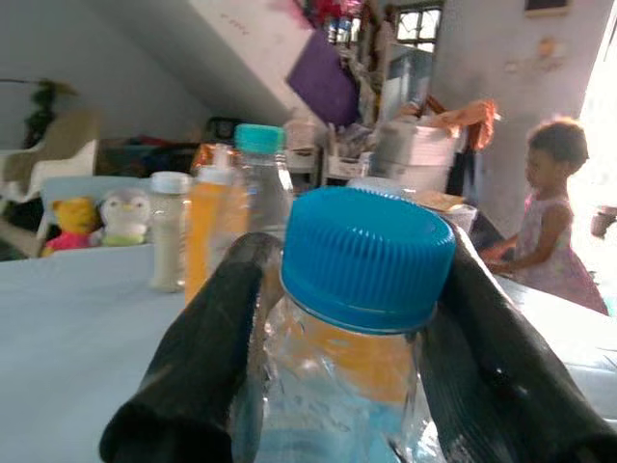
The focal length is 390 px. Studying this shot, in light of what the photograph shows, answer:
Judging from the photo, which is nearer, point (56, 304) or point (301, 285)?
point (301, 285)

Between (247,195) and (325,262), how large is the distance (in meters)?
0.193

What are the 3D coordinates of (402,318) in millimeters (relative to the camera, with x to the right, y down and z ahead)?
(16, 15, 65)

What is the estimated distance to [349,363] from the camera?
7.3cm

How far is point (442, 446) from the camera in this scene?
78mm

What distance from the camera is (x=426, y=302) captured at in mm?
66

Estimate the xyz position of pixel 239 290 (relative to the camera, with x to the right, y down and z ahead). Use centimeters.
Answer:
(-1.2, 1.1, 6.7)

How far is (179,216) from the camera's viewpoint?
1.374 feet

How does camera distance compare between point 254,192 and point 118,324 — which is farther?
point 118,324

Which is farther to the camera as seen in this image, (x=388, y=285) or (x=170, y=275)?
(x=170, y=275)

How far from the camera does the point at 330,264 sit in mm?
64

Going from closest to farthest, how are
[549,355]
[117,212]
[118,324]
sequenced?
[549,355] < [118,324] < [117,212]

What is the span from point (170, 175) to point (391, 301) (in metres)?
0.389

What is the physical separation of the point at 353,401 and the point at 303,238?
37 millimetres

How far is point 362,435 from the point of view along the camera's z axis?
0.280 feet

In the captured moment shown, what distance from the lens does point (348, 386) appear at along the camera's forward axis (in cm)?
7.7

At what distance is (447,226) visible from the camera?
0.240ft

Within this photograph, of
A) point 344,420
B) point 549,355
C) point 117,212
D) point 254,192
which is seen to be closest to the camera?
point 549,355

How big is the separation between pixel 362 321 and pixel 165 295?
0.408 m

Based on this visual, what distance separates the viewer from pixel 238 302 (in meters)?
0.064

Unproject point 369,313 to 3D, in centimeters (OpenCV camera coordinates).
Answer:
(1.0, 1.4, 6.4)

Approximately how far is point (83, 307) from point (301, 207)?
1.308 feet

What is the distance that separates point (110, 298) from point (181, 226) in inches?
4.17
